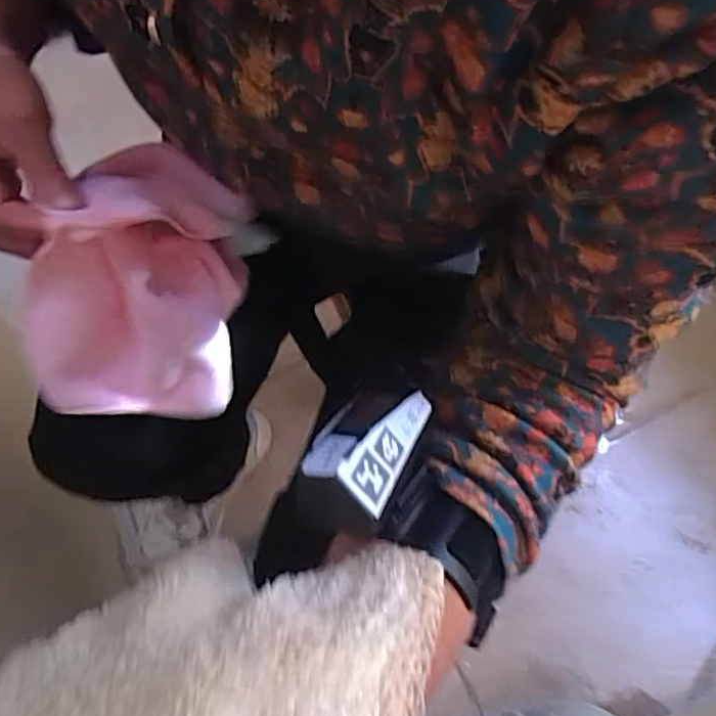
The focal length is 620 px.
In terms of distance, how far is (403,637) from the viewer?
0.190m

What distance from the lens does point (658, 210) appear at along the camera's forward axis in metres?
0.193

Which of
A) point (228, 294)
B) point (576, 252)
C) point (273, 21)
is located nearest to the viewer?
point (273, 21)

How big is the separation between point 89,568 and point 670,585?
2.307ft

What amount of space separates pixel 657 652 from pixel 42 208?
79.7 centimetres

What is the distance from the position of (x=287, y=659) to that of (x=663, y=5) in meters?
0.185

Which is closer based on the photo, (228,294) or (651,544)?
(228,294)

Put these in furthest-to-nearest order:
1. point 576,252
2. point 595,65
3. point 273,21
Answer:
1. point 576,252
2. point 273,21
3. point 595,65

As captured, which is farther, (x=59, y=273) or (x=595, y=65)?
(x=59, y=273)

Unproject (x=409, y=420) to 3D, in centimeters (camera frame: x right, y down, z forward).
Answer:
(2.1, 2.6, 25.4)

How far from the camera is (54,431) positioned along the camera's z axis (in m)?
0.479

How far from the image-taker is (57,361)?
1.246 ft

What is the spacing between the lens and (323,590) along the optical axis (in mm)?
226

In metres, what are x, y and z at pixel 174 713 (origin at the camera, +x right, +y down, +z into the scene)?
(-0.044, 0.086, 0.152)

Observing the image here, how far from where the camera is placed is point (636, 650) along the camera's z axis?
750mm

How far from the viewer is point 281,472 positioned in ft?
2.871

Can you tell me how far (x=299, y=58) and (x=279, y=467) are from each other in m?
0.733

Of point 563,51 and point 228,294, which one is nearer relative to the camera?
point 563,51

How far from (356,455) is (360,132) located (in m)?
0.112

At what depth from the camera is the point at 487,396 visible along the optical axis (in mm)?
285

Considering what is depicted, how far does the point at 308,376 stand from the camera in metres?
0.873

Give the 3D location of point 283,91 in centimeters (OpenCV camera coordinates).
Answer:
(-2.4, -8.6, 19.9)
